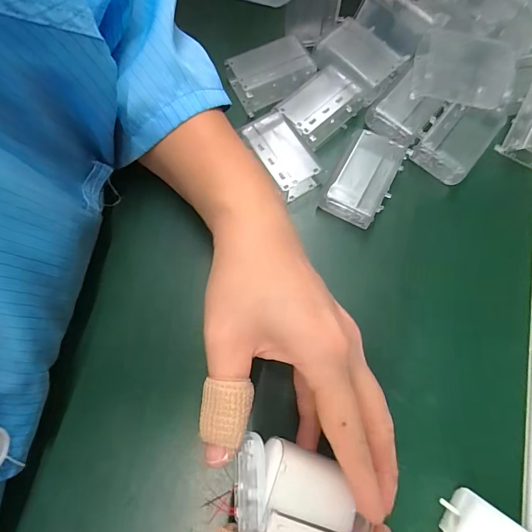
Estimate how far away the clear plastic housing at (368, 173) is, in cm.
24.0
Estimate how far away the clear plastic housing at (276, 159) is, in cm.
23.8
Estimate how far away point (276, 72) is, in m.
0.247
